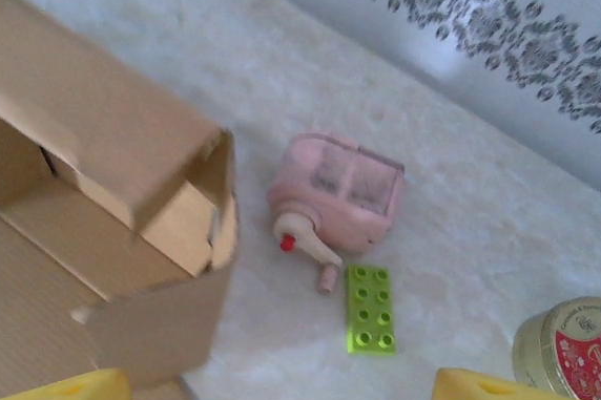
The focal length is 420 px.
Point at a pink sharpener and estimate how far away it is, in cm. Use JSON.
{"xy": [338, 193], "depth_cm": 27.6}
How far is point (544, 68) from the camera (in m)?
0.392
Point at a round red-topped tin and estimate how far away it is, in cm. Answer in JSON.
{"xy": [575, 345], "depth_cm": 27.6}
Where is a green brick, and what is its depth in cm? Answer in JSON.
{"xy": [371, 309], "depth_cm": 29.0}
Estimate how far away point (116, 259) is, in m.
0.282
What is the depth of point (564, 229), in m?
0.381
